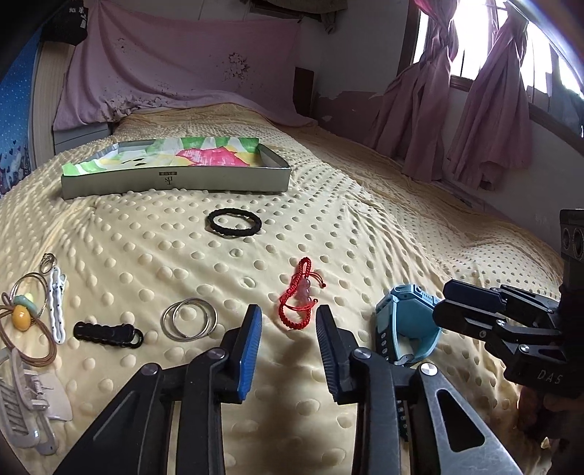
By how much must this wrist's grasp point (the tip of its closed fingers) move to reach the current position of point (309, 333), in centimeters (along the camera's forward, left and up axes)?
(0.1, -1.3, -1.3)

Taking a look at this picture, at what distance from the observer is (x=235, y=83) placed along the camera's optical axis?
4.101 feet

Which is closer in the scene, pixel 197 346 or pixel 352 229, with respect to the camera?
pixel 197 346

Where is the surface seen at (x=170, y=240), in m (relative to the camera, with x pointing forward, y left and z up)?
(0.169, 0.098, 0.012)

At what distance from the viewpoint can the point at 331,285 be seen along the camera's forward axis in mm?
171

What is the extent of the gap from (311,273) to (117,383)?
158 millimetres

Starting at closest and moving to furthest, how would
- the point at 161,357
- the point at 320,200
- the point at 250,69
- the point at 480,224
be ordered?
the point at 161,357 < the point at 320,200 < the point at 480,224 < the point at 250,69

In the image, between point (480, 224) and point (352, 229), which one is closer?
point (352, 229)

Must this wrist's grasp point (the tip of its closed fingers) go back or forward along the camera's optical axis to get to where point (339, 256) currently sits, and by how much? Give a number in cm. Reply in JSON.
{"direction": "forward", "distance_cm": 7.4}

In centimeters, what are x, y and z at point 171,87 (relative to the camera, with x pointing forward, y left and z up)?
(96.8, 72.8, 104.6)

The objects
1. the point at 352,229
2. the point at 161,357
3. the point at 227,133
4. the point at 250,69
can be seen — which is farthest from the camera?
the point at 250,69

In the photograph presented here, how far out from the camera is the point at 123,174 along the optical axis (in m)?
0.211

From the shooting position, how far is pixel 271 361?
11.2 cm

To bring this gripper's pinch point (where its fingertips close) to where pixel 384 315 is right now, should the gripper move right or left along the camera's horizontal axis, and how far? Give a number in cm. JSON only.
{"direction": "right", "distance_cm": 6.8}

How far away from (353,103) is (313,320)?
1579mm

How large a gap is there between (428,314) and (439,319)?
0.055 feet

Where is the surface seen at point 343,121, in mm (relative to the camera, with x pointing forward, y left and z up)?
(1357, -388, 942)

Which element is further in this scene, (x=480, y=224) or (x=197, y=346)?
(x=480, y=224)

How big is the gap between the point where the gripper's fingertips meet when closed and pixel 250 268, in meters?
0.052

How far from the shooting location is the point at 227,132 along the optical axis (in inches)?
27.12

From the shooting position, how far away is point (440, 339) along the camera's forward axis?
0.492 ft

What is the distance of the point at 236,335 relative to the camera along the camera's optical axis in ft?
0.301

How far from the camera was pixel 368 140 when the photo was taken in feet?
3.531

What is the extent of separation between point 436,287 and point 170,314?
0.805ft

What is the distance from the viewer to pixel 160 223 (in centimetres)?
18.4

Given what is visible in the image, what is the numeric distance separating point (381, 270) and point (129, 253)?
0.225 meters

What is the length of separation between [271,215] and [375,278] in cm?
12.7
